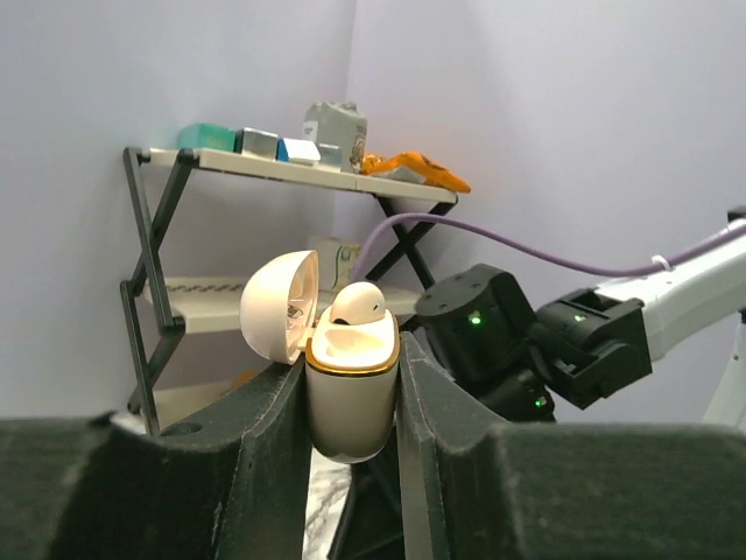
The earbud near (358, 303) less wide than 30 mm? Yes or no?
yes
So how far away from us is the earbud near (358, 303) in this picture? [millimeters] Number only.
125
